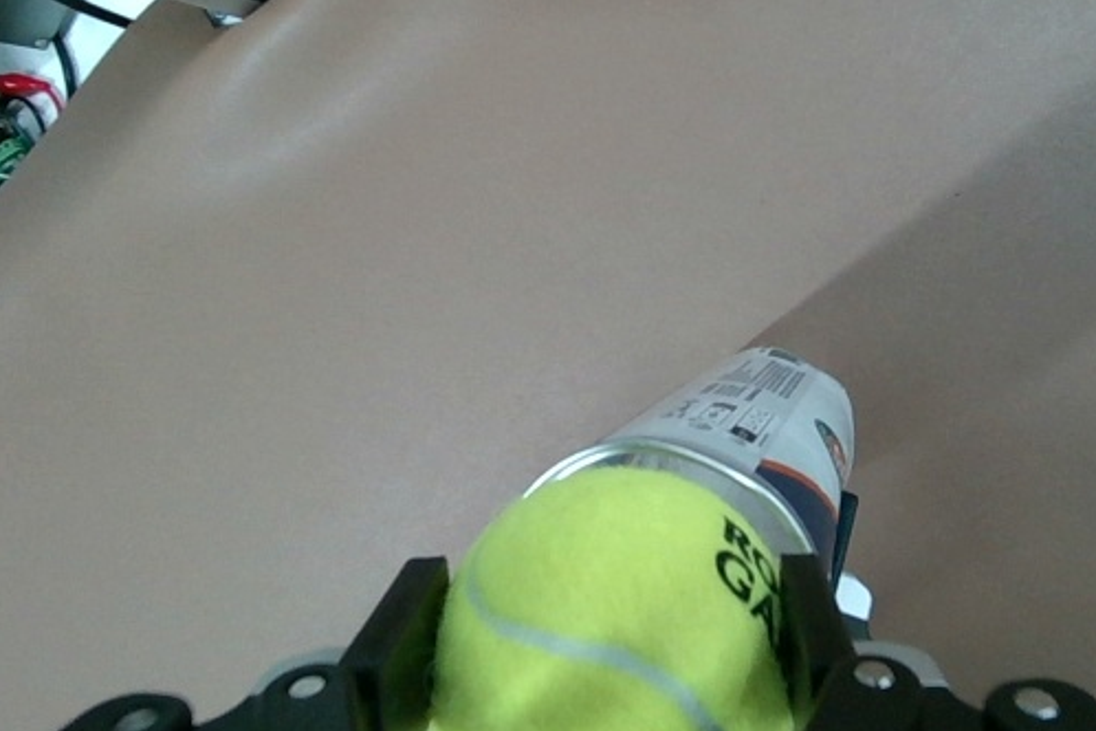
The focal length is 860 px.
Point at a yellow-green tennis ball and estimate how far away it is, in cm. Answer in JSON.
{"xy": [608, 672], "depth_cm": 11.8}
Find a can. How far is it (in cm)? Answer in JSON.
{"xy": [760, 430], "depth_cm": 20.7}
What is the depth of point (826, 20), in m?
0.364
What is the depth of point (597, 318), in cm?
40.1
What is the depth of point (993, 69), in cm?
34.9
